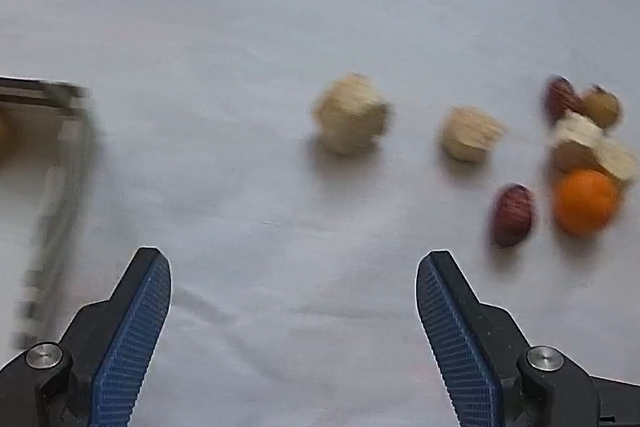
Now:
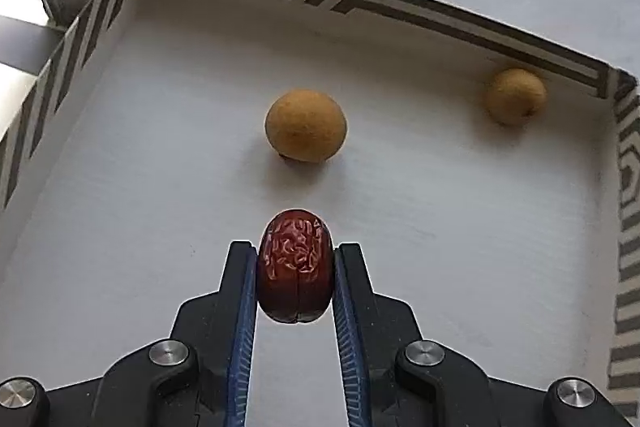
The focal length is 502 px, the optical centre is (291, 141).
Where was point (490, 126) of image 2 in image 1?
out of view
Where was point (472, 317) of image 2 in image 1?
out of view
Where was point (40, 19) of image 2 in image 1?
out of view
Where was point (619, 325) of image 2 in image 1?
hidden
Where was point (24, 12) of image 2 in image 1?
out of view
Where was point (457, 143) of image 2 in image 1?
out of view
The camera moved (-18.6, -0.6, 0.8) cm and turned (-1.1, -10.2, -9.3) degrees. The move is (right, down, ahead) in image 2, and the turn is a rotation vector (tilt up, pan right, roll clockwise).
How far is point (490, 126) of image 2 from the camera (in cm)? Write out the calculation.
Match in image 1: out of view, so can't triangulate
Depth ≈ 19.8 cm
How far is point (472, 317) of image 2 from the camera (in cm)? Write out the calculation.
Match in image 1: out of view, so can't triangulate
Depth ≈ 16.4 cm
